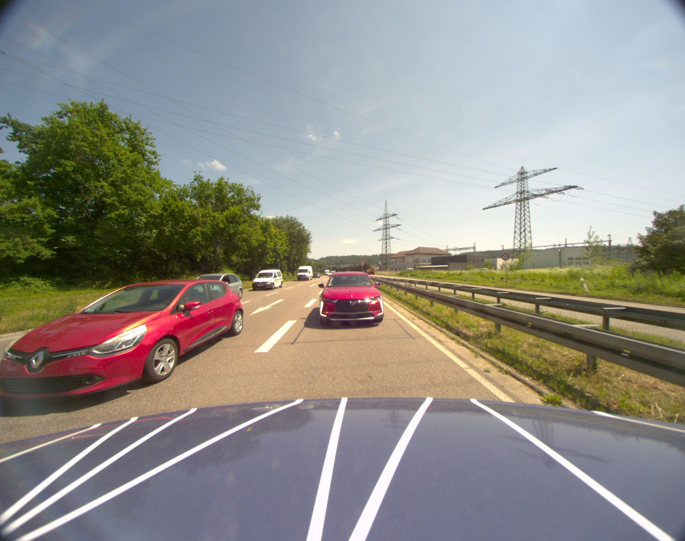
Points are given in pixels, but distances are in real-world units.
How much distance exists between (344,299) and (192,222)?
20827 millimetres

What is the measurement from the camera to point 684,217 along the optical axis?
21547mm

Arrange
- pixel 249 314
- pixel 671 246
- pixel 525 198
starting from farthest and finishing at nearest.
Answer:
1. pixel 525 198
2. pixel 671 246
3. pixel 249 314

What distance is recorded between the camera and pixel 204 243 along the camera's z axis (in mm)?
20459

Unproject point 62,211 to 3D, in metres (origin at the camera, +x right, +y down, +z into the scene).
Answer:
(-20.20, -4.23, 18.38)

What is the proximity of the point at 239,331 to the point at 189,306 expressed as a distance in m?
1.59

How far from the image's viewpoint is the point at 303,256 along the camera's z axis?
78511 millimetres

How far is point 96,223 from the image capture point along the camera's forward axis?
65.9 ft

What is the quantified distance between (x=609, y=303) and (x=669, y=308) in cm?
211

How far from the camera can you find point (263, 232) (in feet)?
113

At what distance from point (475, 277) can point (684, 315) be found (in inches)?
992

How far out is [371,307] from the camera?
684cm

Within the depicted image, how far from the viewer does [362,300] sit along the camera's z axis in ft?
22.5

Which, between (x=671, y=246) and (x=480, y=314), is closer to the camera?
(x=480, y=314)

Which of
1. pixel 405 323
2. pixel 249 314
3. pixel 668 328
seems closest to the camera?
pixel 668 328

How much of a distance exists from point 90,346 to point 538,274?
3322 cm

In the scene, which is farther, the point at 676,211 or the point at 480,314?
the point at 676,211

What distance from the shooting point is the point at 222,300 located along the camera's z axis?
19.5 ft

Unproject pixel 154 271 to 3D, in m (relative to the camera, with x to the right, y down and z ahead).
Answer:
(-23.04, 0.16, 30.97)

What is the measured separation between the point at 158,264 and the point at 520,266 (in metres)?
47.8

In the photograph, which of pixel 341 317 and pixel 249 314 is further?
pixel 249 314

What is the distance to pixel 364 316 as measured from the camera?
269 inches

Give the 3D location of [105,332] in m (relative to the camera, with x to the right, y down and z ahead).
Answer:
(-3.26, 0.85, 3.48)
